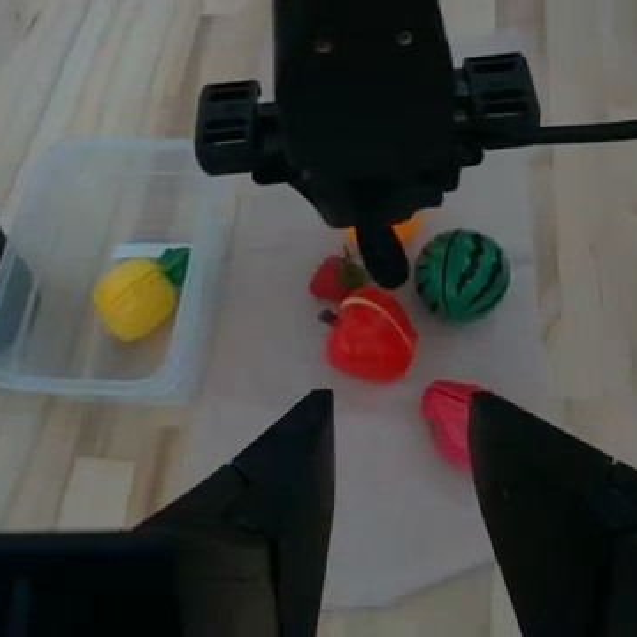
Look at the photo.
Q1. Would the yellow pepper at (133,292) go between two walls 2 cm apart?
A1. No.

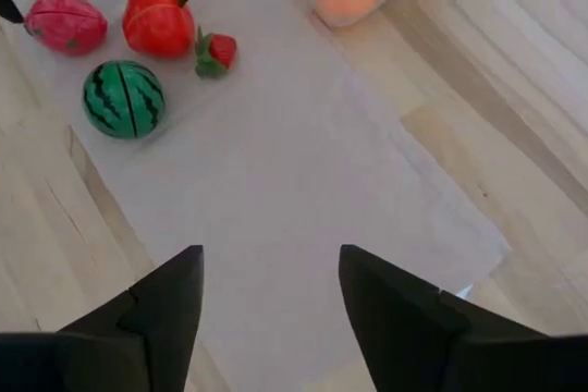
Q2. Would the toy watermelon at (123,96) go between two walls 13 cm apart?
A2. Yes.

